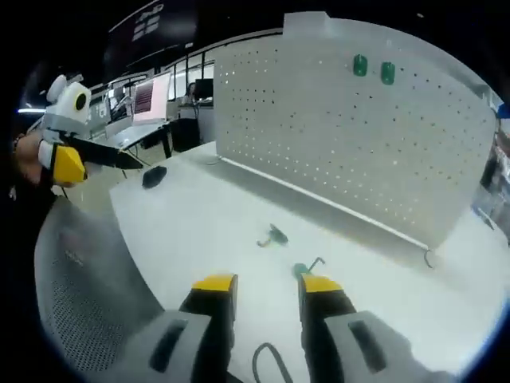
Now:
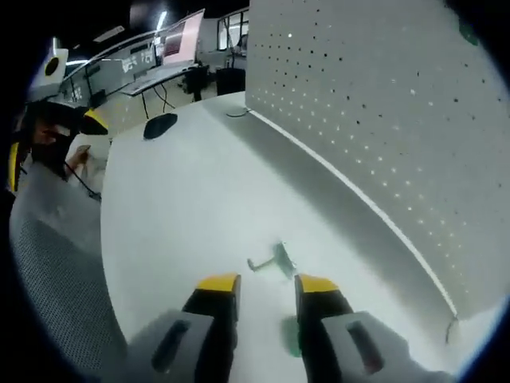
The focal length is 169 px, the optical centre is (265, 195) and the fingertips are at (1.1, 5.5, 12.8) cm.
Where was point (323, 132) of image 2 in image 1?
[286, 165]
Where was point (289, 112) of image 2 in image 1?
[253, 154]
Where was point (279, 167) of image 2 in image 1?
[257, 192]
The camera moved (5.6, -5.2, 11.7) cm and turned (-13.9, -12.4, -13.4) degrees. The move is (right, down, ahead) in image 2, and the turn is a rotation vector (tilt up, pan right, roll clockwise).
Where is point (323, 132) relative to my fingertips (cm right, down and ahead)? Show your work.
Same point in image 1: (286, 165)
Lens distortion: too large to triangulate
Estimated depth: about 24.4 cm
Right of the camera: about 9.2 cm
Down from the camera: about -10.2 cm
Offset = (right, down, depth) - fingertips = (9.2, -10.2, 24.4) - (1.1, 5.5, 12.8) = (8.1, -15.7, 11.6) cm
Between the fingers? no
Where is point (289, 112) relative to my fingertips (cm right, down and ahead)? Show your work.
Same point in image 1: (253, 154)
Lens distortion: too large to triangulate
Estimated depth: about 28.3 cm
Right of the camera: about 4.4 cm
Down from the camera: about -15.5 cm
Offset = (right, down, depth) - fingertips = (4.4, -15.5, 28.3) - (1.1, 5.5, 12.8) = (3.3, -21.0, 15.5) cm
Between the fingers? no
